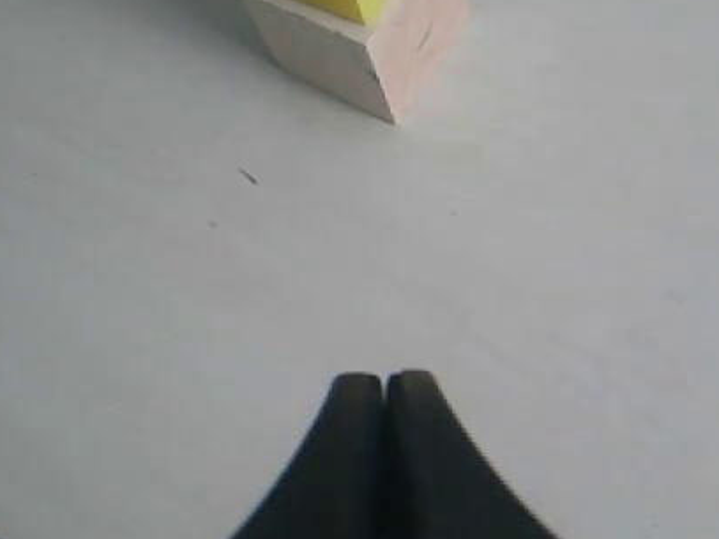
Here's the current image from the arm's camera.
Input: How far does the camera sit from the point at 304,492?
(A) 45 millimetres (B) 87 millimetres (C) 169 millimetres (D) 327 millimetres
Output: (B) 87 millimetres
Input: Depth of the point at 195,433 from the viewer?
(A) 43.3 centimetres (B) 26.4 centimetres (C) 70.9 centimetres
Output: (A) 43.3 centimetres
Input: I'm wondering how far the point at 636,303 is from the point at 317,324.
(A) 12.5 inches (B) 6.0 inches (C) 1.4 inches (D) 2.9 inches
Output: (B) 6.0 inches
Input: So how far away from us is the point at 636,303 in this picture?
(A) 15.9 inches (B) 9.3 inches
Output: (A) 15.9 inches
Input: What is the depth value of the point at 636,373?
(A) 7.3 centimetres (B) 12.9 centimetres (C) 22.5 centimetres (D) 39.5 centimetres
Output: (D) 39.5 centimetres
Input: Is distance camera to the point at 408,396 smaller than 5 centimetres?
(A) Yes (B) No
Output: (B) No
